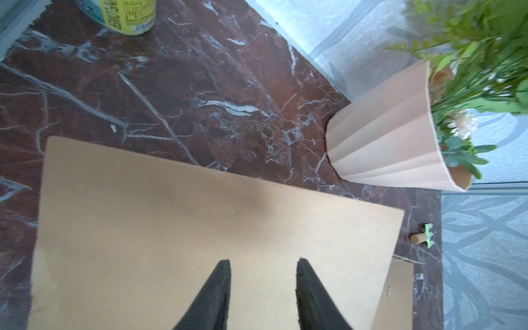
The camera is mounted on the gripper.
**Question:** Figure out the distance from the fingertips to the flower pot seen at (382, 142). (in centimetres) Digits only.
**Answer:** 27.4

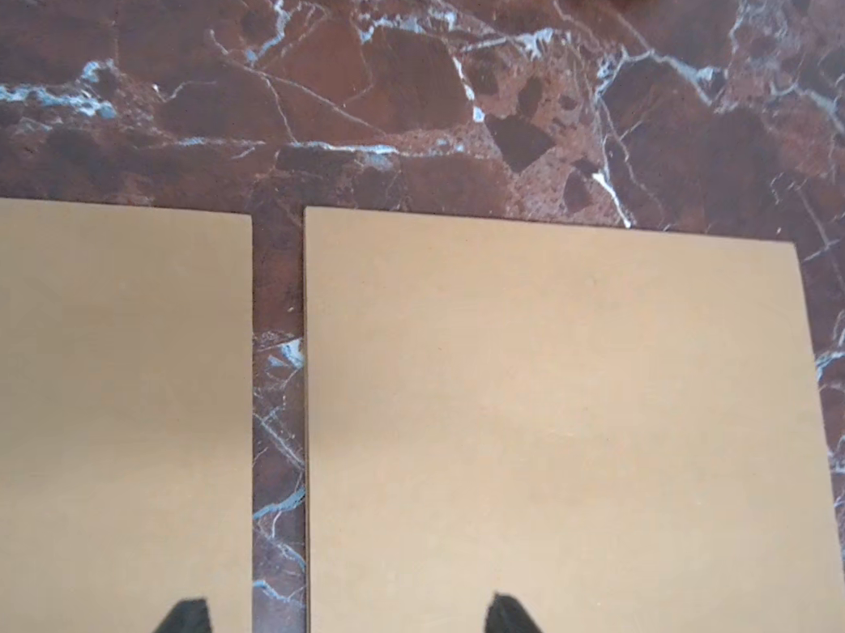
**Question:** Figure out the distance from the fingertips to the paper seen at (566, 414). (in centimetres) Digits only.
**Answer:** 15.1

